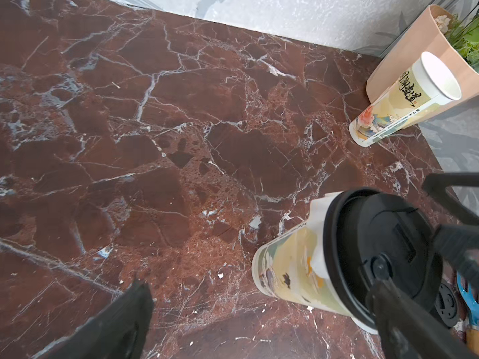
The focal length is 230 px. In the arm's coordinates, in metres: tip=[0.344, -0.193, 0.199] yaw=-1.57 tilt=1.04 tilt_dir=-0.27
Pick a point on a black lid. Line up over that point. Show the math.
Black lid: at (377, 233)
Where the gripper would land: (188, 299)
Offset right in the image ≈ 0.084 m
Offset up in the image ≈ 0.033 m
Image right, in the arm's axes = (cos(yaw), sin(yaw)) = (cos(-1.57), sin(-1.57)) = (0.001, -1.000)
Image up, in the arm's axes = (-sin(yaw), cos(yaw)) = (1.000, 0.001)
Move = offset right × image right + offset up × image up = 0.084 × (0.001, -1.000) + 0.033 × (1.000, 0.001) = (0.033, -0.084) m
Goal = tip + move = (0.344, -0.193) + (0.033, -0.084) = (0.377, -0.277) m
Distance to move = √(0.033² + (-0.084)²) = 0.090 m
Already lined up (within 0.02 m)? 0.090 ≥ 0.02, so no
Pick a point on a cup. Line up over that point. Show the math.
Cup: at (427, 87)
Where the gripper would land: (188, 299)
Offset right in the image ≈ 0.293 m
Offset up in the image ≈ 0.268 m
Image right, in the arm's axes = (cos(yaw), sin(yaw)) = (cos(-1.57), sin(-1.57)) = (0.001, -1.000)
Image up, in the arm's axes = (-sin(yaw), cos(yaw)) = (1.000, 0.001)
Move = offset right × image right + offset up × image up = 0.293 × (0.001, -1.000) + 0.268 × (1.000, 0.001) = (0.268, -0.293) m
Goal = tip + move = (0.344, -0.193) + (0.268, -0.293) = (0.612, -0.486) m
Distance to move = √(0.268² + (-0.293)²) = 0.397 m
Already lined up (within 0.02 m)? 0.397 ≥ 0.02, so no
